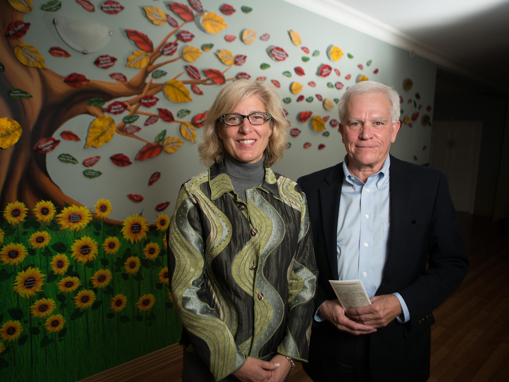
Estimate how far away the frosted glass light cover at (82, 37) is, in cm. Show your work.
Opposite edges: (53, 23), (112, 32)
Real size ~ 33.1 cm
Size in the image = sqrt((112 - 53)**2 + (32 - 23)**2) = 60 px
Focal length ~ 340 px
Depth = focal length * real size / size in the image = 340 * 33.1 / 60 = 187.6 cm
